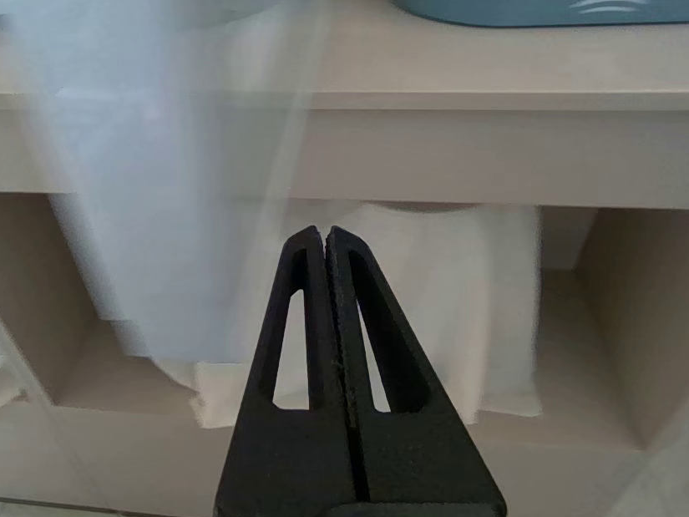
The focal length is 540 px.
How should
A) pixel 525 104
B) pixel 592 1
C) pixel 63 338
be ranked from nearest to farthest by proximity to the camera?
pixel 525 104 → pixel 592 1 → pixel 63 338

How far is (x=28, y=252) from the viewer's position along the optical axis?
683mm

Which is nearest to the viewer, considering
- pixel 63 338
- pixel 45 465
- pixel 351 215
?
pixel 351 215

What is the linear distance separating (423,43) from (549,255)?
2.004ft

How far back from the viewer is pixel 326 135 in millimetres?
434

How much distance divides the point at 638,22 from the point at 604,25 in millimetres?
25

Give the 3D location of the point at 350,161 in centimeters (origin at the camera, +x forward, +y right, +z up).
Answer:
(45.2, 0.3, 8.0)

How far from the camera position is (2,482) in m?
0.954

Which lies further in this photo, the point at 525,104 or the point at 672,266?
the point at 672,266

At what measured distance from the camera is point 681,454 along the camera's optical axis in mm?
1183

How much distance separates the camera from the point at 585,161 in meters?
0.448

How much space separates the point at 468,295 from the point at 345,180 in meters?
0.276

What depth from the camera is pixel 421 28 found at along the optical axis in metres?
0.497

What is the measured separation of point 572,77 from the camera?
1.386 ft

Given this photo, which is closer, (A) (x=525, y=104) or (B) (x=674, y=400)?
(A) (x=525, y=104)

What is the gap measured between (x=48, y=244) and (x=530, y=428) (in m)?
0.719

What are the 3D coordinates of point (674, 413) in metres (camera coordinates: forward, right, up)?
(0.686, 0.388, -0.184)

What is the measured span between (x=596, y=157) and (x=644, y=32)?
130mm

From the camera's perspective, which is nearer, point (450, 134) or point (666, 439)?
point (450, 134)

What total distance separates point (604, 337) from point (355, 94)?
64.8 cm

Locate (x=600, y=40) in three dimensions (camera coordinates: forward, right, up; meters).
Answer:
(0.473, 0.206, 0.177)

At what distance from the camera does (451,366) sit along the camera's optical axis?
737mm

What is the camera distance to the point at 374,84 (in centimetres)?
41.3
